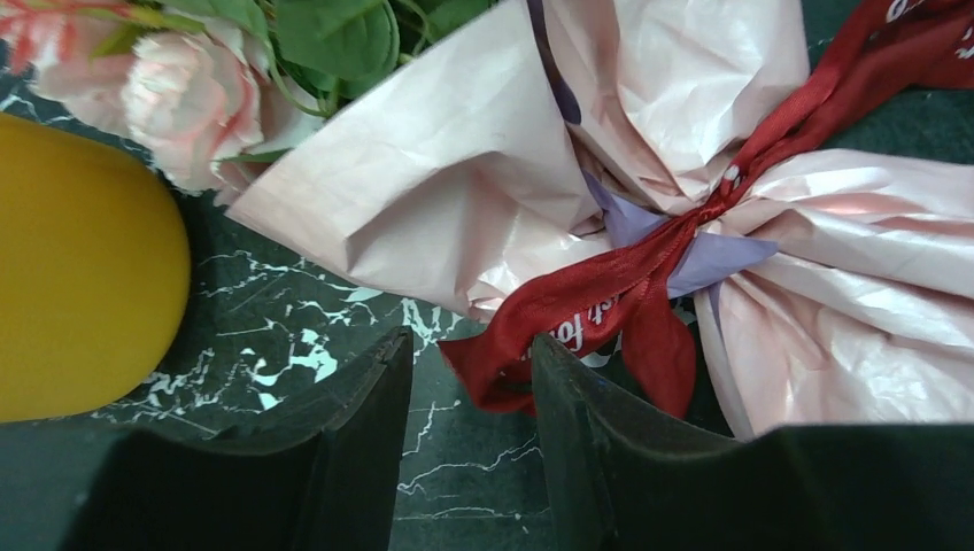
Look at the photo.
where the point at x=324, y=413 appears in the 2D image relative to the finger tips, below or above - below
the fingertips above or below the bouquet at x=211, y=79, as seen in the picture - below
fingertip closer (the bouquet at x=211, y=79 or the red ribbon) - the bouquet
